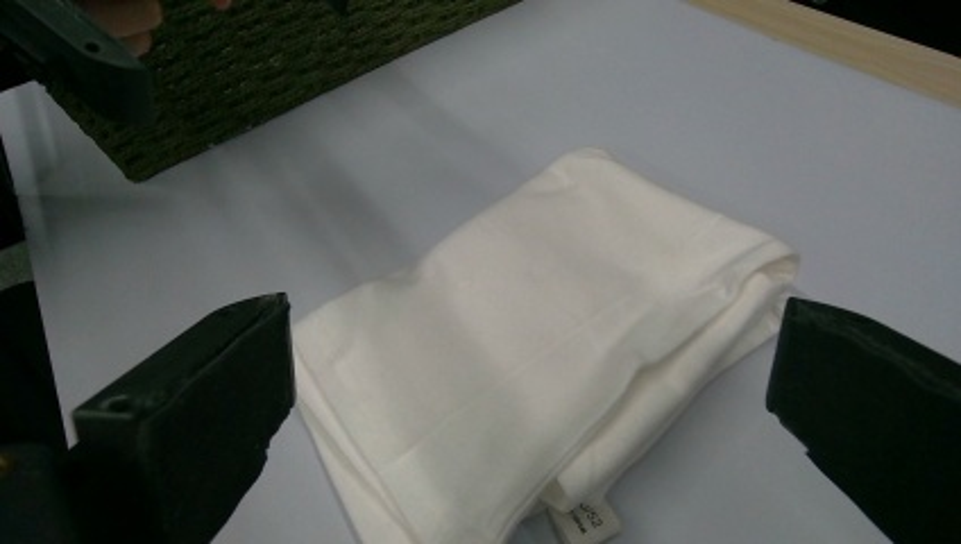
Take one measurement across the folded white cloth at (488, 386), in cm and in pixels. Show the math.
Physical size: about 20.8 cm
Opposite edges: (333, 483), (748, 227)
Apparent size = sqrt((748 - 333)^2 + (483 - 227)^2) = 488 px
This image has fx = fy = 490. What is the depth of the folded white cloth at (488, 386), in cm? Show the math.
Depth = focal length * physical size / apparent size = 490 * 20.8 / 488 = 20.9 cm
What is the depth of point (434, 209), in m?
0.297
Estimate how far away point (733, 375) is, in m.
0.217
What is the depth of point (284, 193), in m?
0.320
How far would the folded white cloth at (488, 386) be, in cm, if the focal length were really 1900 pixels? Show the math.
Depth = focal length * physical size / apparent size = 1900 * 20.8 / 488 = 81.0 cm
